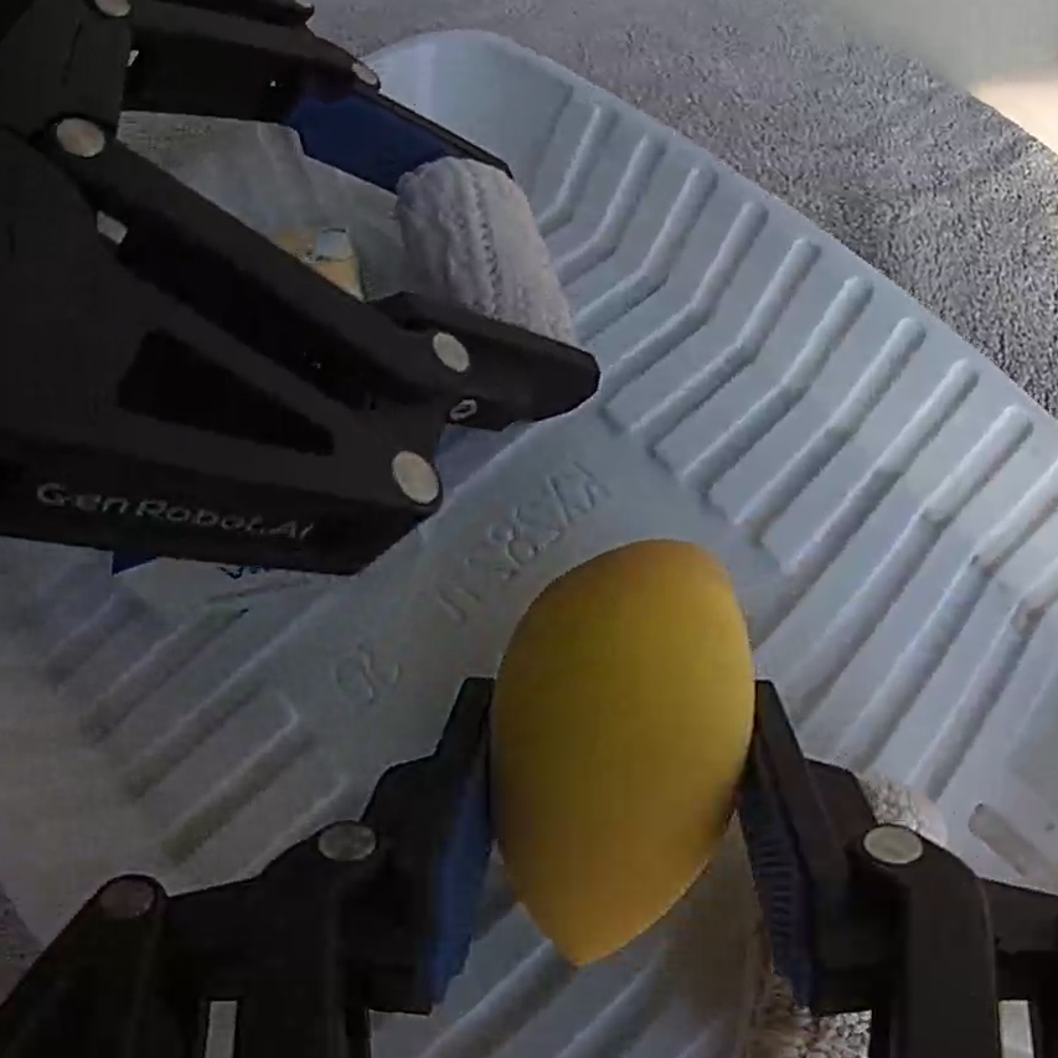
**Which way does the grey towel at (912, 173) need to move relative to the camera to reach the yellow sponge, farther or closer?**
Closer.

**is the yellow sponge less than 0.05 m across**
Yep.

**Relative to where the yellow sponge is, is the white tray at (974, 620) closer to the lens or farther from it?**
Farther.

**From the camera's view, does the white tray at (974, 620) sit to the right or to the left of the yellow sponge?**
Right.

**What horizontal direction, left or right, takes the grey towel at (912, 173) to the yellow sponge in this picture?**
Left.

